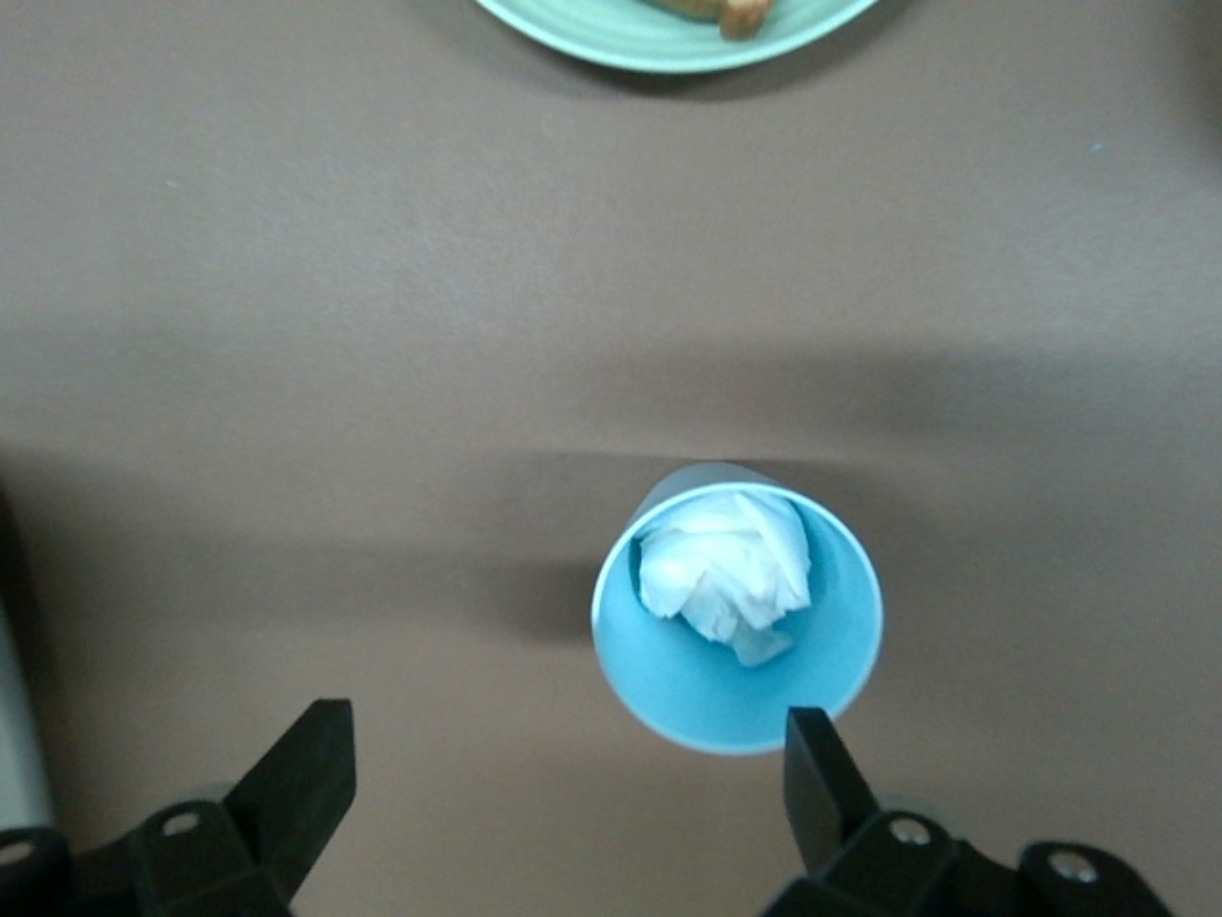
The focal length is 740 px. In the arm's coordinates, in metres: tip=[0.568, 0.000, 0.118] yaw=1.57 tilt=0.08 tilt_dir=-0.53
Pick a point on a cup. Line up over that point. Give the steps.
Cup: at (680, 682)
Where the gripper would land: (603, 580)
Error right in the picture: about 0.027 m
Error up in the picture: about -0.015 m
Picture right, in the arm's axes = (cos(yaw), sin(yaw)) = (cos(1.57), sin(1.57)) = (0.001, 1.000)
Picture up, in the arm's axes = (-sin(yaw), cos(yaw)) = (-1.000, 0.001)
Move = error right * picture right + error up * picture up = 0.027 * (0.001, 1.000) + (-0.015) * (-1.000, 0.001) = (0.015, 0.027) m
New position = tip + move = (0.568, 0.000) + (0.015, 0.027) = (0.583, 0.027) m
Distance to move = sqrt(0.015^2 + 0.027^2) = 0.031 m
Lined up already (within 0.02 m)? 0.031 >= 0.02, so no
